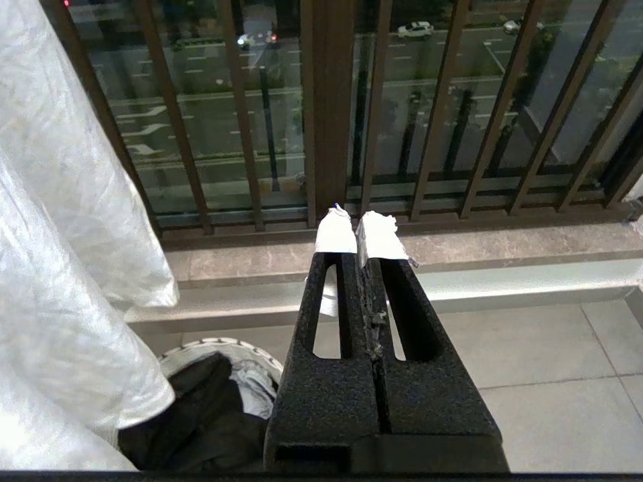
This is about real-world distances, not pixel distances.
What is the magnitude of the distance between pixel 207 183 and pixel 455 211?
2.121ft

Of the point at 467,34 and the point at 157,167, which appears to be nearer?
the point at 467,34

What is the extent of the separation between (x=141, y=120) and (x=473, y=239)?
85.8cm

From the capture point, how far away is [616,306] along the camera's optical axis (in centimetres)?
131.7

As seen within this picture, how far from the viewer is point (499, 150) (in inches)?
41.66

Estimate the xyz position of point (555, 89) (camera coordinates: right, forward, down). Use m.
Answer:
(0.508, 0.937, -0.330)

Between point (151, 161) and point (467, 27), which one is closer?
point (467, 27)

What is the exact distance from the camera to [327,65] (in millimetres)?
848

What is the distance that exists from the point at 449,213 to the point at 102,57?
2.856 ft

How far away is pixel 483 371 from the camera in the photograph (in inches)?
46.69

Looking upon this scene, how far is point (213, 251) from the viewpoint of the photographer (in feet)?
3.61

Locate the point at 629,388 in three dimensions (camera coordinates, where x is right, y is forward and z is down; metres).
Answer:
(0.834, 1.163, 0.400)

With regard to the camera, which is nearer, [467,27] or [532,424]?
[467,27]

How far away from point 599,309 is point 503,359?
37.0 centimetres

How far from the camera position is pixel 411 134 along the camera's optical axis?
102.0cm

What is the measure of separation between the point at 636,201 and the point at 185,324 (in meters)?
1.26

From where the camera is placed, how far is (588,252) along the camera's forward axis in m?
1.10

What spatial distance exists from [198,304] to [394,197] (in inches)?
24.10

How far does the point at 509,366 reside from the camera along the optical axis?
119.6 cm

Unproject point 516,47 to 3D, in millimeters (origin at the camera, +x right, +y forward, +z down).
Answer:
(381, 845, -379)

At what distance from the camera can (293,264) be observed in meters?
1.07
